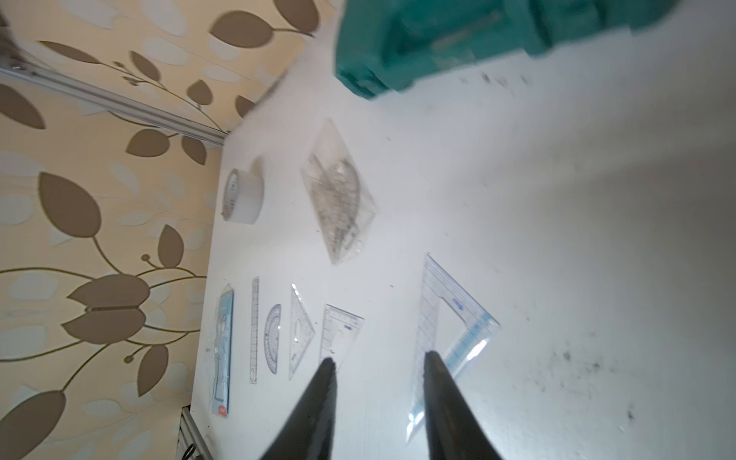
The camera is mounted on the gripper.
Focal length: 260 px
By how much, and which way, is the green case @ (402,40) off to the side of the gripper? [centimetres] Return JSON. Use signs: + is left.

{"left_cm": -2}

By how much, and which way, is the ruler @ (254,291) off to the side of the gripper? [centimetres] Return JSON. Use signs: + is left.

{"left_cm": 22}

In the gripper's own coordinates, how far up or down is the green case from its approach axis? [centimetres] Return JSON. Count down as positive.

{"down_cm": -12}

